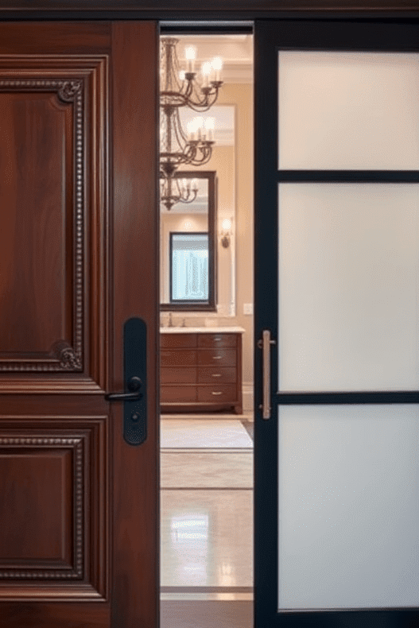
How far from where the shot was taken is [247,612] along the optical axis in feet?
14.4

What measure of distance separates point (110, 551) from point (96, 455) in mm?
329

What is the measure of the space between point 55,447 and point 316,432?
35.7 inches

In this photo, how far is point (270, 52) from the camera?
12.4 feet

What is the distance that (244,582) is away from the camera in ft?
15.8

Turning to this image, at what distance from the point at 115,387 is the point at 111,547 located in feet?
1.79

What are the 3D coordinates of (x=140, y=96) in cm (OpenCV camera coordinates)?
(-24, -75, 375)

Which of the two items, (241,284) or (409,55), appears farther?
(241,284)

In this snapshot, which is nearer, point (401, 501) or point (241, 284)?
point (401, 501)

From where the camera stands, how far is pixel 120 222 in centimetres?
378

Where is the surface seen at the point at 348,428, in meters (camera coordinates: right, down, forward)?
(0.48, 0.40, 3.89)

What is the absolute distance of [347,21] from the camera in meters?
3.78

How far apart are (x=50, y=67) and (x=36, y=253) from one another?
2.14ft

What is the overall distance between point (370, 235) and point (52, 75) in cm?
125

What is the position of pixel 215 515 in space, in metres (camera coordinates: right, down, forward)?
(0.03, 1.09, 6.12)

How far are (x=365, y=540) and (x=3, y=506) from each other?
1.26 metres

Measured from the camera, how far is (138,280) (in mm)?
3795

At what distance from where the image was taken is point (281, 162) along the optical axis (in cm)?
382

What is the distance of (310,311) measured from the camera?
3.86 m

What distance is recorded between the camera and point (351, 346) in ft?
12.7

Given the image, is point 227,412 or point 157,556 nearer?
point 157,556
